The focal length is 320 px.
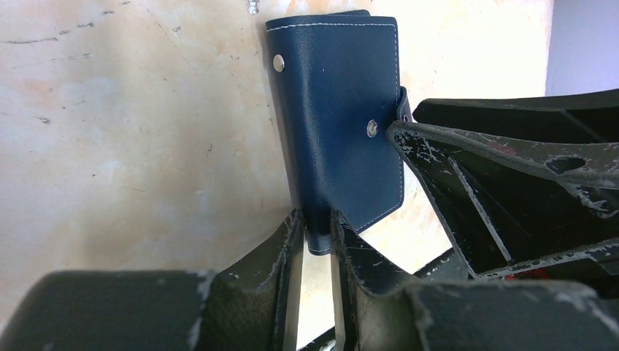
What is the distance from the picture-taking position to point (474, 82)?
0.300 meters

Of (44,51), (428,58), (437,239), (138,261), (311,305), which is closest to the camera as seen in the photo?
(44,51)

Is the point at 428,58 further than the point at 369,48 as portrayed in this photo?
Yes

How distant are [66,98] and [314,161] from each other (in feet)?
0.291

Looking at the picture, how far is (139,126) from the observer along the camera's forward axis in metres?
0.101

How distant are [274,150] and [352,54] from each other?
56 millimetres

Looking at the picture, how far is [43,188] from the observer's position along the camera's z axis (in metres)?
0.085

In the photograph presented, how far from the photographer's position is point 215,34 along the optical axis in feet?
0.379

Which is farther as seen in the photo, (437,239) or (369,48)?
(437,239)

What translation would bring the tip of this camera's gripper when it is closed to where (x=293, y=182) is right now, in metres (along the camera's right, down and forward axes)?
(-0.010, -0.016, 0.001)

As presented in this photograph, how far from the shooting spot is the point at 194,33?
11.0 cm

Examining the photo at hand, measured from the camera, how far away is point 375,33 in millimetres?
151

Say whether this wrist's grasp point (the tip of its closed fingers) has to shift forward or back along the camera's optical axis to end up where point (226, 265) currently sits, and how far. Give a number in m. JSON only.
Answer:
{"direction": "back", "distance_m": 0.021}

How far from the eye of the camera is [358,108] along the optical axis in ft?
0.497

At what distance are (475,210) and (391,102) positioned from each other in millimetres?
68

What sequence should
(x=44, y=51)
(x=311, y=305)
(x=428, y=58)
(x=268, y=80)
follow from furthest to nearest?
(x=428, y=58) > (x=311, y=305) > (x=268, y=80) > (x=44, y=51)

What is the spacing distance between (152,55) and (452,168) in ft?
0.405

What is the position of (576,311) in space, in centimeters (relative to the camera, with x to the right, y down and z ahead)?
(2.6, 1.3, 3.0)

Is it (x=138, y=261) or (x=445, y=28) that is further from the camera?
(x=445, y=28)

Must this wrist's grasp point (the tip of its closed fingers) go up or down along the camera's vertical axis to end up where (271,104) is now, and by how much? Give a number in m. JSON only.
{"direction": "up", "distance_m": 0.050}

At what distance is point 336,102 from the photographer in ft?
0.465

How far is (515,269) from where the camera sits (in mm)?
122

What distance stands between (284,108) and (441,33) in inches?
6.85

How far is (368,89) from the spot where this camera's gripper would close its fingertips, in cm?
6.7

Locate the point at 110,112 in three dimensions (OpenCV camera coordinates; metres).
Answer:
(-0.062, -0.019, 0.095)

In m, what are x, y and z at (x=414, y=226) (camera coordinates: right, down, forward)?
(0.078, 0.039, 0.244)

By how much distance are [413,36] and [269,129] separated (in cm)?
13.7
